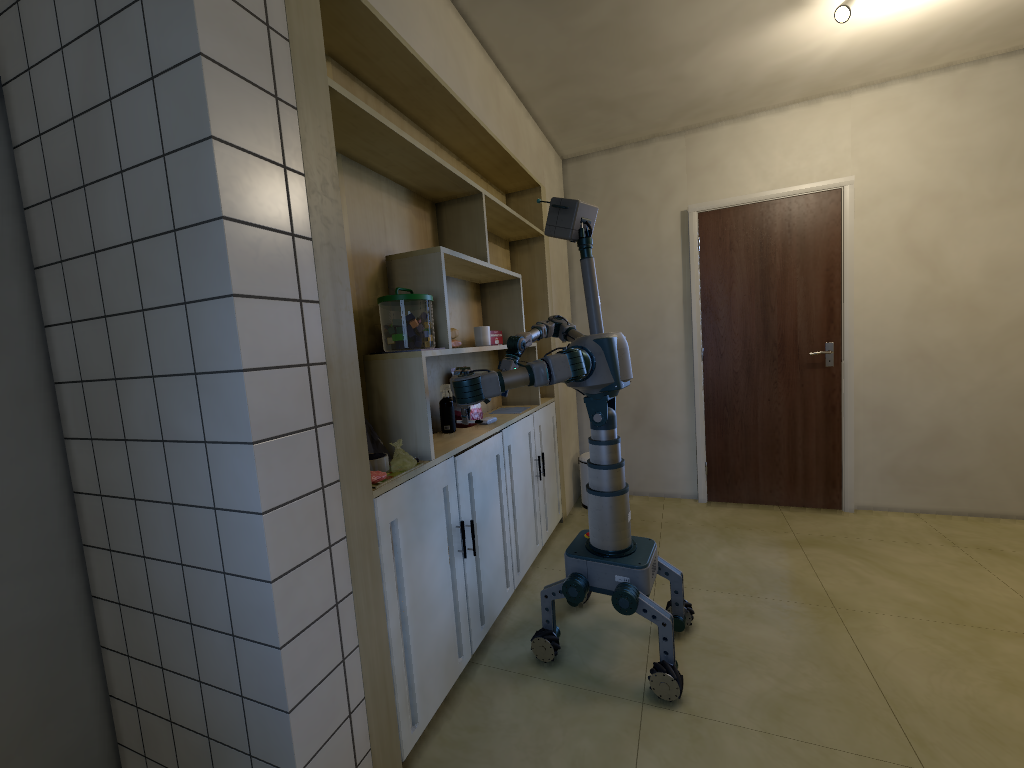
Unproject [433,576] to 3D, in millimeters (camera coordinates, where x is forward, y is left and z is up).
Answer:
(1383, 257, -630)

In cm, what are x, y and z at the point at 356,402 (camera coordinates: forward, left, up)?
(108.7, 40.0, -4.8)

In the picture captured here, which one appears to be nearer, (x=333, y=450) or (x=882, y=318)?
(x=333, y=450)

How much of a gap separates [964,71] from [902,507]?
248.5 cm

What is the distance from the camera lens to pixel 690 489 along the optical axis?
3068 millimetres

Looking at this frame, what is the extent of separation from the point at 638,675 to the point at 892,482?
88.43 inches

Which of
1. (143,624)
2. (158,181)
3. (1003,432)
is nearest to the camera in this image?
(158,181)

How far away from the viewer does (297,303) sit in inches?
36.68

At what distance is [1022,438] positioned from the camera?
2377 mm

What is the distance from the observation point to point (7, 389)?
1.000 meters

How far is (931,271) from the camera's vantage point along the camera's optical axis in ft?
8.007

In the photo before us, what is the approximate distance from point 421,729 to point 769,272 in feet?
9.732

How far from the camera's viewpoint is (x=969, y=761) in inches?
45.02

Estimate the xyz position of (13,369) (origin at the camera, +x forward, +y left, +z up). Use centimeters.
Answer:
(101.0, 119.2, 3.5)

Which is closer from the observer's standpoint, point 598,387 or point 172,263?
point 172,263

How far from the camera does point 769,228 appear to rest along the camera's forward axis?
267.1cm

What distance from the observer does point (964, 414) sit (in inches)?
96.77

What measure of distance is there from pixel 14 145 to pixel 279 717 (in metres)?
1.466

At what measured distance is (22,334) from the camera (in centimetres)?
102.6

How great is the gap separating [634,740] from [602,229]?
2.871 metres

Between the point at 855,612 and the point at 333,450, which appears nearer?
the point at 333,450

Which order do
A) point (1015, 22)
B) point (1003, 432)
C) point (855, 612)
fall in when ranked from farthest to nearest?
point (1003, 432)
point (1015, 22)
point (855, 612)

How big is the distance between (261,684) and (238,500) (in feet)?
1.331
